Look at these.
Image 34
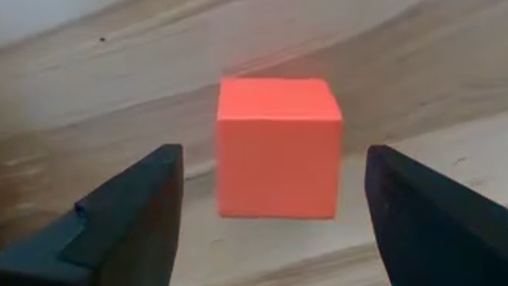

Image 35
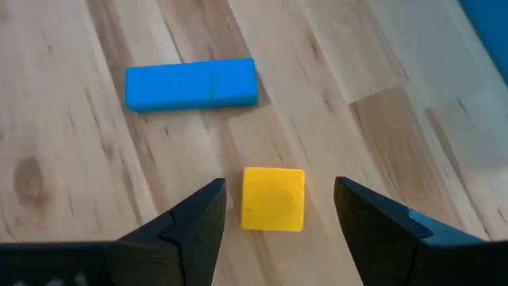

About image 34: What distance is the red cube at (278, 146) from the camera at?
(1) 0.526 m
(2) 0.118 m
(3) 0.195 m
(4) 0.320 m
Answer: 2
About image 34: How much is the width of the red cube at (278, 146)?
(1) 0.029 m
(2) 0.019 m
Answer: 1
